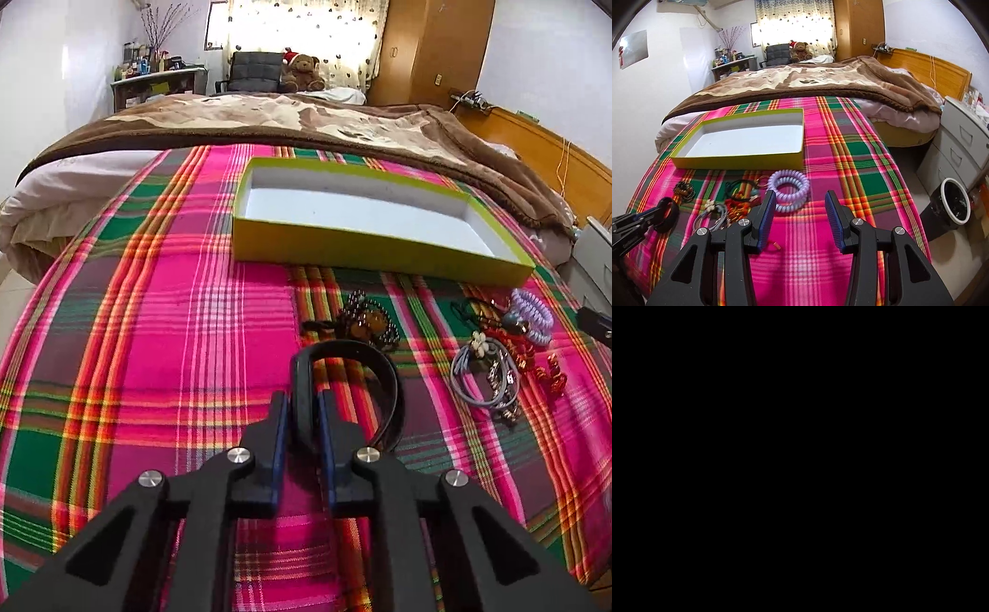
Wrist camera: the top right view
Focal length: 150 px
1. Give the depth of the spot at <716, 144> relative to the camera.
11.1 in, roughly.
2. What's the 3D distance the spot at <830, 160> to the spot at <704, 251>?
My estimate is 8.0 in.
3. What's the distance from my viewpoint to the spot at <847, 277>?
About 3.9 in from the camera.
4. closer to camera: the spot at <830, 160> or the spot at <785, 194>?
The spot at <785, 194> is nearer.
5. is the spot at <901, 183> behind the spot at <704, 251> depth-wise
yep
6. What's the depth of the spot at <819, 49> in this frame?
It's about 79.9 in away.
